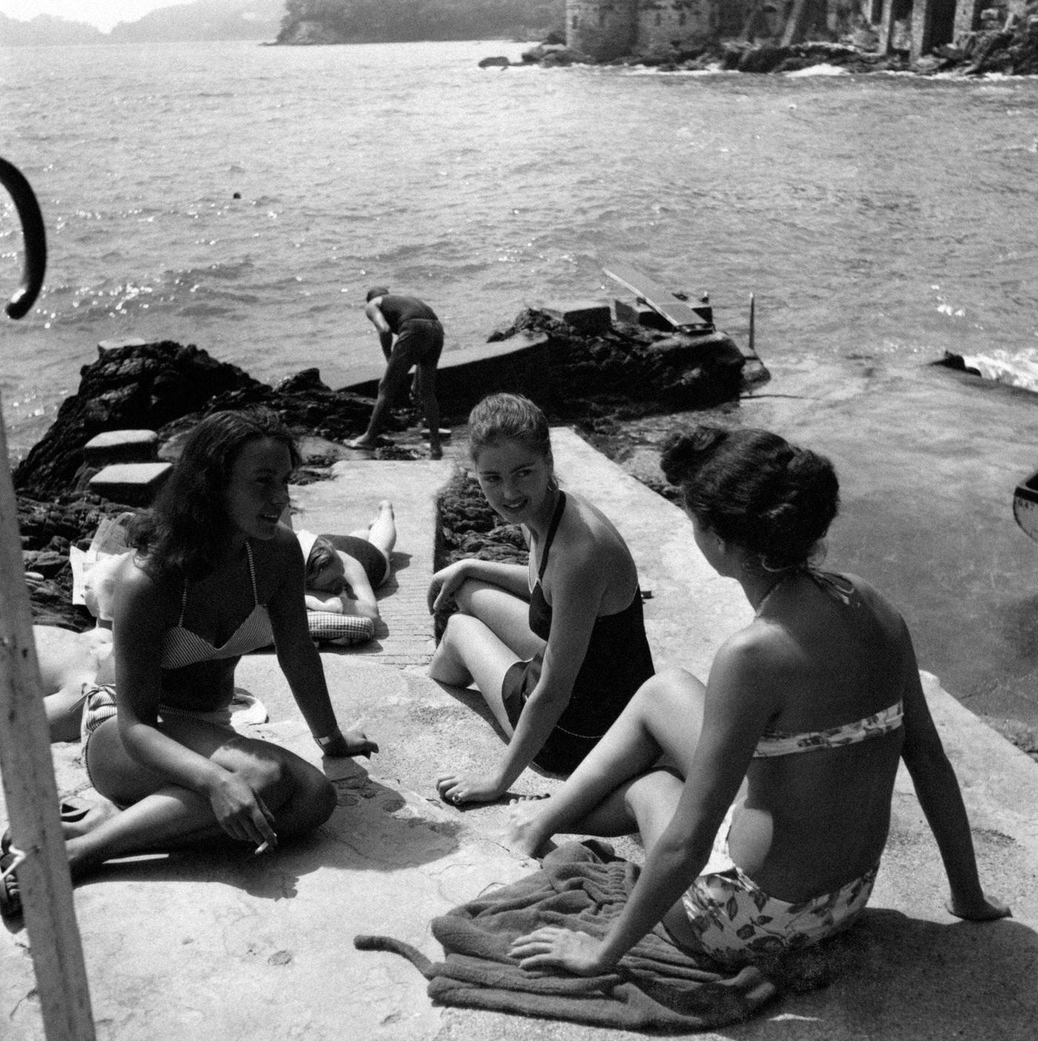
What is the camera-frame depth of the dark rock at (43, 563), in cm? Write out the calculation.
Edge pixels: (24, 564), (68, 561)
Physical span across the line of sight: about 20.8 cm
Span in pixels = sqrt((68 - 24)^2 + (564 - 561)^2) = 44 px
Focal length: about 1280 px
Distance from the camera = focal length * physical span / span in pixels = 1280 * 20.8 / 44 = 605.1 cm
